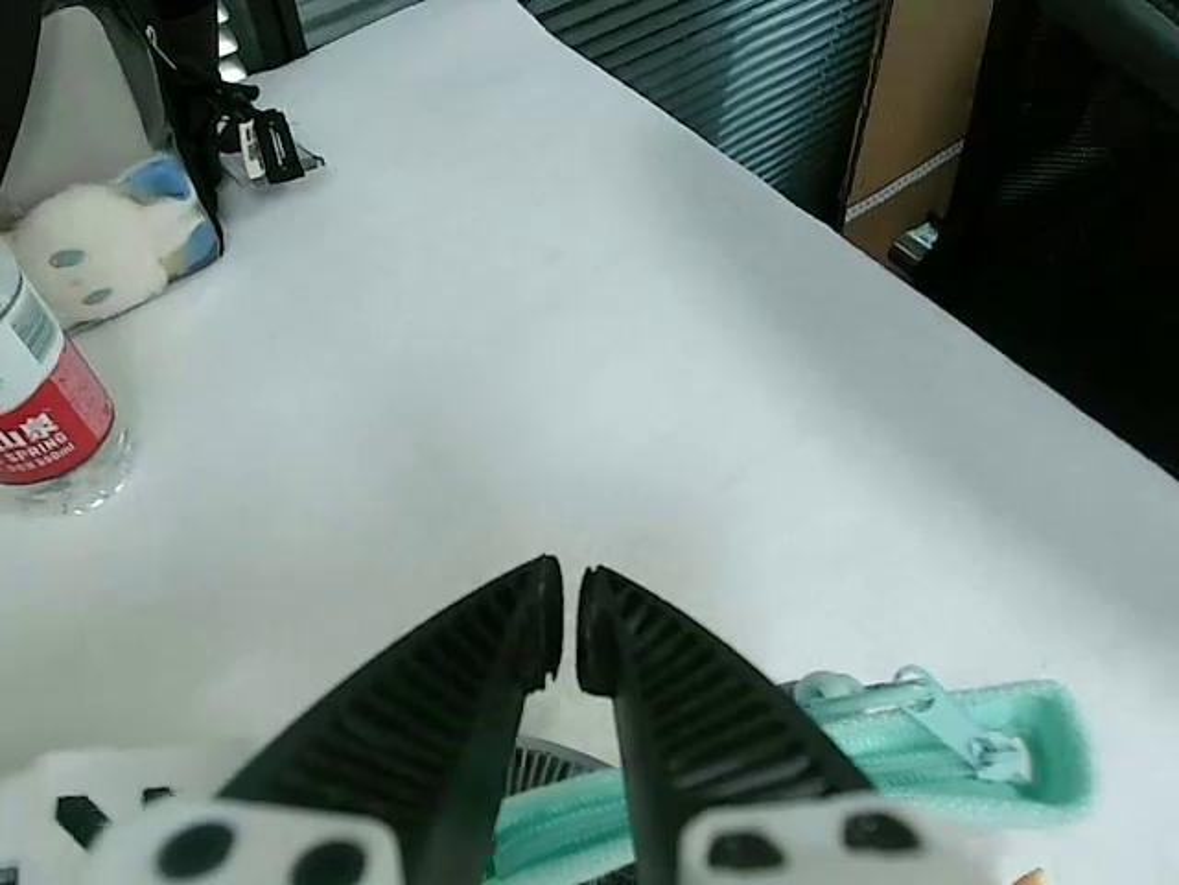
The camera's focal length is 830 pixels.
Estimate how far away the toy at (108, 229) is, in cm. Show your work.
True size ≈ 7.0 cm
Edge pixels: (85, 184), (145, 300)
Size in pixels = √((145 − 85)² + (300 − 184)²) = 131 px
Depth = focal length × true size ÷ size in pixels = 830 × 7.0 ÷ 131 = 44.4 cm
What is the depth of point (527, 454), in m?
0.427
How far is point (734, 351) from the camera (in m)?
0.465
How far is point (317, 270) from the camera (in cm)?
48.5
